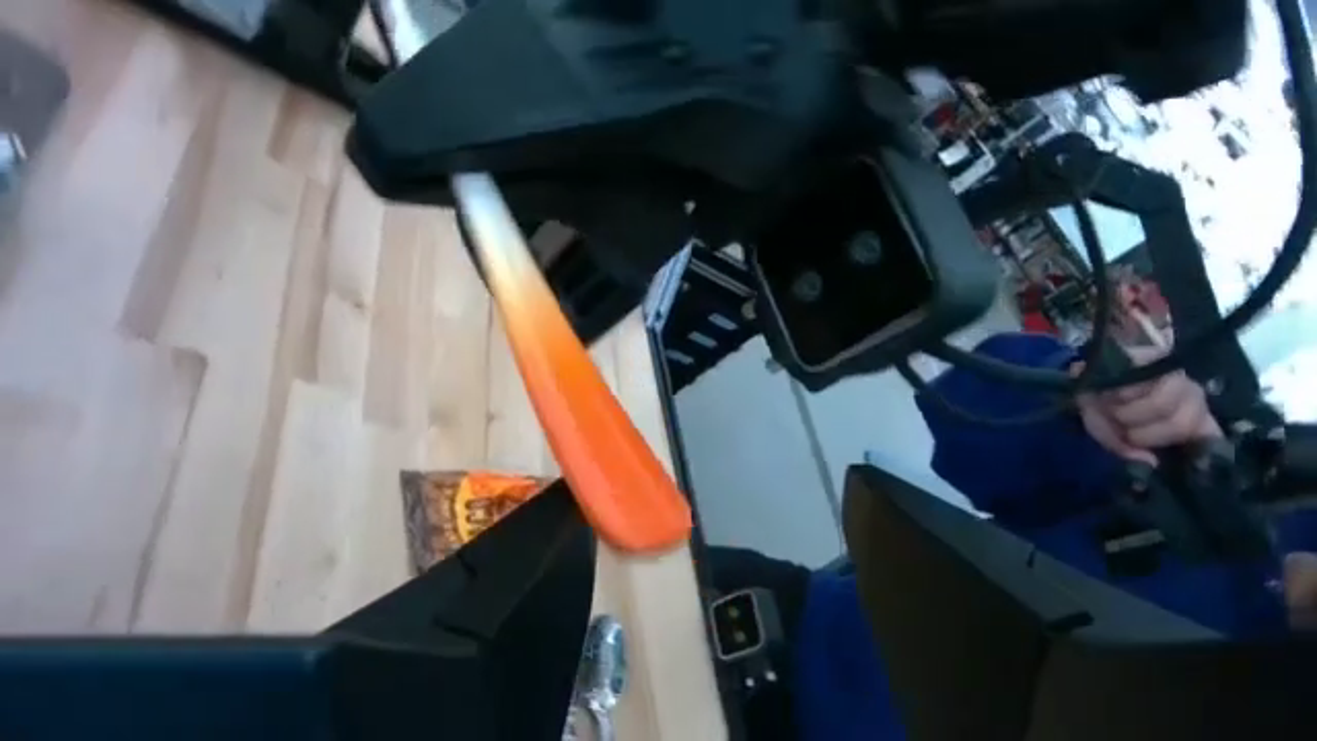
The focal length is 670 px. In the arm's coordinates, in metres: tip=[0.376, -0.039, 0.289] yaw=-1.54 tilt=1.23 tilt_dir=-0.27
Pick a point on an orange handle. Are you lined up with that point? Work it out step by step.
Orange handle: pixel (587, 420)
Spot straight below the gripper: below the image
Offset right in the image ≈ -0.030 m
Offset up in the image ≈ -0.003 m
Image right, in the arm's axes = (cos(yaw), sin(yaw)) = (cos(-1.54), sin(-1.54)) = (0.031, -1.000)
Image up, in the arm's axes = (-sin(yaw), cos(yaw)) = (1.000, 0.031)
Move = offset right × image right + offset up × image up = -0.030 × (0.031, -1.000) + (-0.003) × (1.000, 0.031) = (-0.004, 0.030) m
New position = tip + move = (0.376, -0.039) + (-0.004, 0.030) = (0.372, -0.009) m
Length of the move = √((-0.004)² + 0.030²) = 0.030 m
Lined up (within 0.02 m)? 0.030 ≥ 0.02, so no
